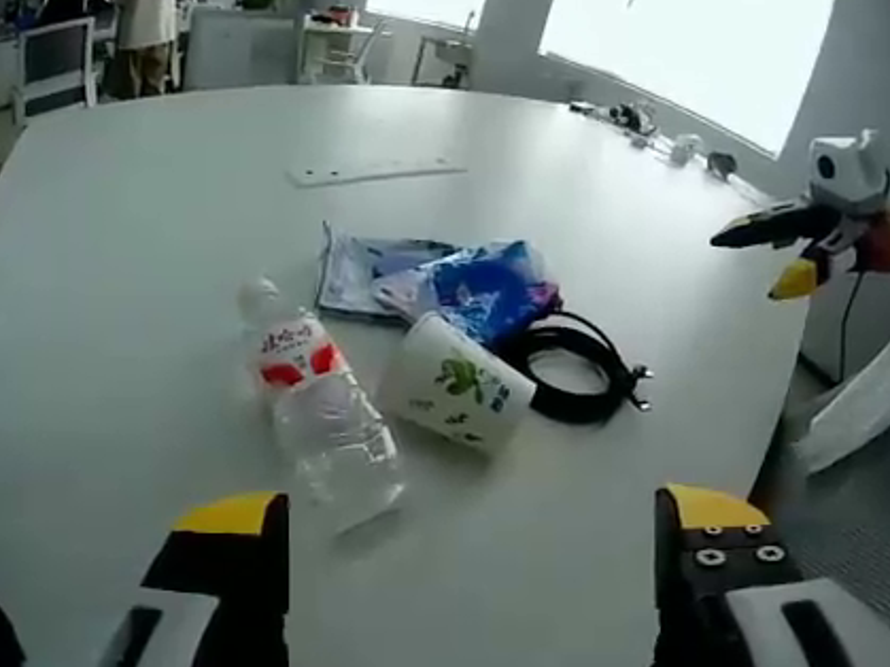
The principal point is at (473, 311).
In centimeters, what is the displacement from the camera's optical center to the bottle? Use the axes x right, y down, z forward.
(-7.2, 7.1, 21.9)
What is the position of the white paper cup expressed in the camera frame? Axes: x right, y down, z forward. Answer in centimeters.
(-1.0, 5.1, 25.0)
